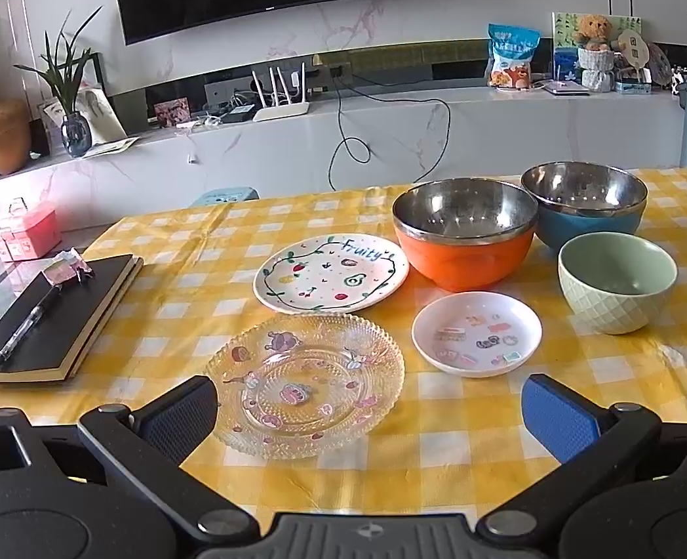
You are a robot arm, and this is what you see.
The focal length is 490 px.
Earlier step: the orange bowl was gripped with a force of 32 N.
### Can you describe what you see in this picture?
Your gripper is over a table with a yellow and white checked cloth holding three bowls, three decorated plates and dishes, and a black notebook with a pen, with a marble-look TV unit behind.

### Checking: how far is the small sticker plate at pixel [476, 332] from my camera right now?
Estimated at 37.7 cm.

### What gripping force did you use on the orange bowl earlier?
32 N

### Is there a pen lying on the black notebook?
Yes, a pen is lying on the black notebook.

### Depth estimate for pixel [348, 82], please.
Close to 181.3 cm.

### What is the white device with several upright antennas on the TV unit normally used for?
It is a router, normally used to provide a wireless internet connection.

